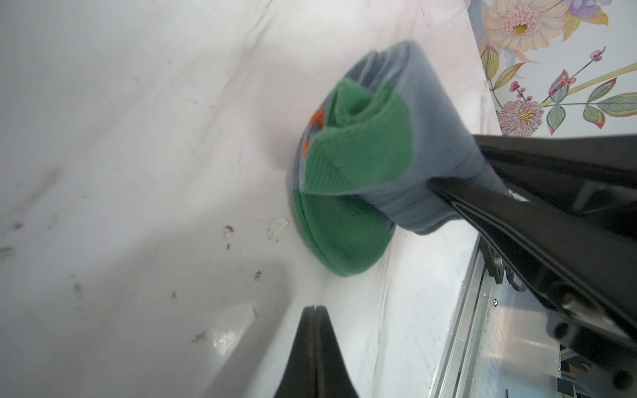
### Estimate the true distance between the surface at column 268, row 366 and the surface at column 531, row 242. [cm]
11 centimeters.

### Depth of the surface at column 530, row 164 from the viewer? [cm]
9 centimeters.

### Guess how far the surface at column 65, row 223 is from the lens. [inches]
3 inches.

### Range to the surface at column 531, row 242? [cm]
7 centimeters.

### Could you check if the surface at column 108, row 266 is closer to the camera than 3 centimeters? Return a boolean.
False

